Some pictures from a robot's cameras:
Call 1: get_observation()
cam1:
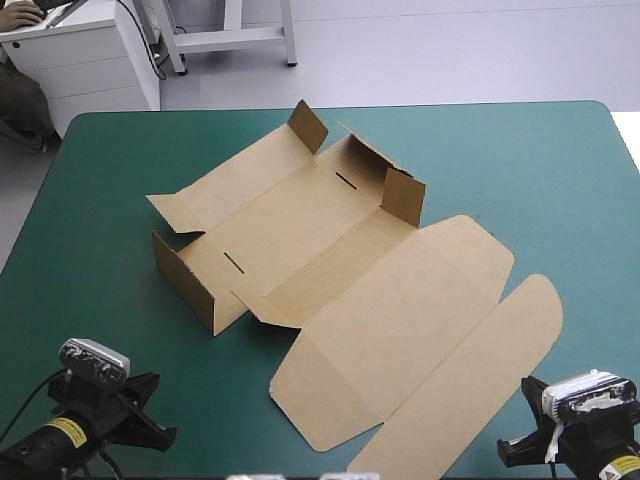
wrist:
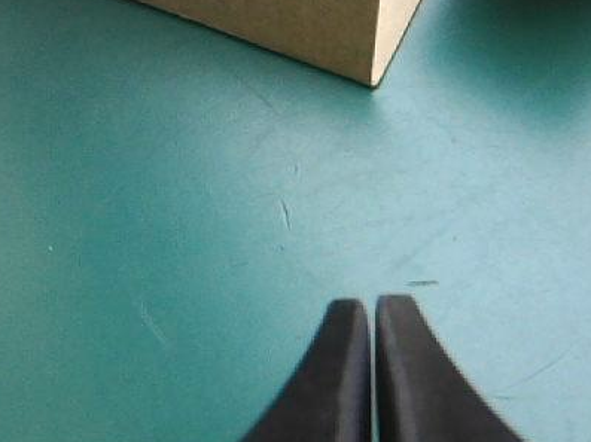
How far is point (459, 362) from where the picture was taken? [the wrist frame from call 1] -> 22.8cm
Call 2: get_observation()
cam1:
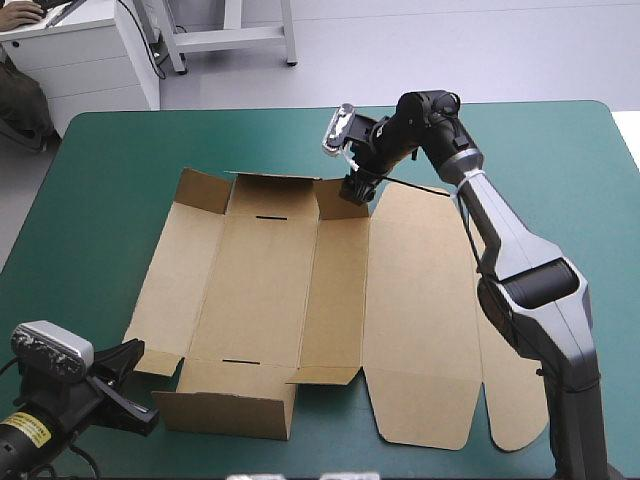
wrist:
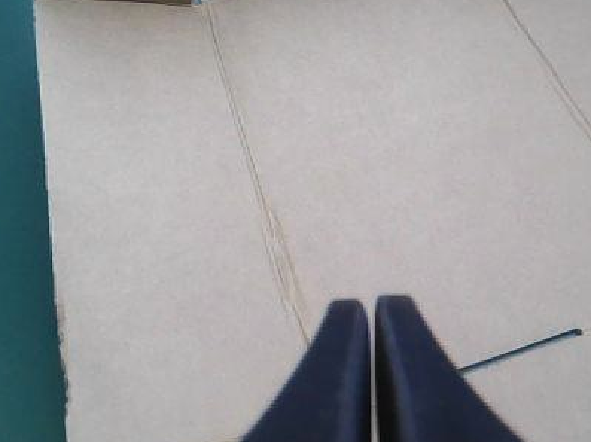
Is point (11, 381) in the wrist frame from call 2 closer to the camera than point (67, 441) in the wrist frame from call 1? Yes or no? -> no
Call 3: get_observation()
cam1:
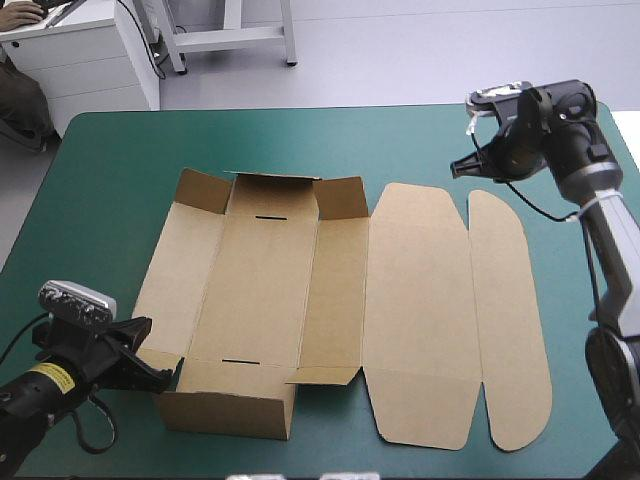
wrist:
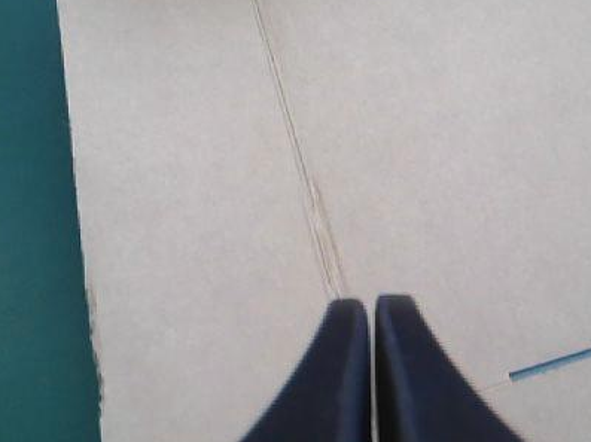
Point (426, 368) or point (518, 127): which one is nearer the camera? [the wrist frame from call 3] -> point (426, 368)
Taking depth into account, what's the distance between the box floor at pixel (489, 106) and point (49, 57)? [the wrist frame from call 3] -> 23.8cm
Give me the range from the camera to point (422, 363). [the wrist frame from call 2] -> 9.4cm
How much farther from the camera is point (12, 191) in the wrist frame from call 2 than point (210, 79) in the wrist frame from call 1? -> 14.1cm
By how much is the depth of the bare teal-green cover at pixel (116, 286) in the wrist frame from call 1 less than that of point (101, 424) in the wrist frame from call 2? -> 8.5cm
